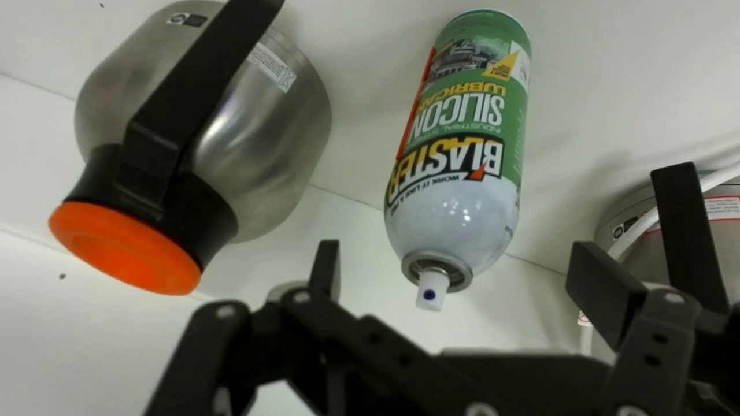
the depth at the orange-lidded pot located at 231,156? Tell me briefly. Estimated at 26.9 centimeters.
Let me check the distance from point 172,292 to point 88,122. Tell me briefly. 12.1 centimeters
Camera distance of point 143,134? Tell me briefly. 18.7 centimeters from the camera.
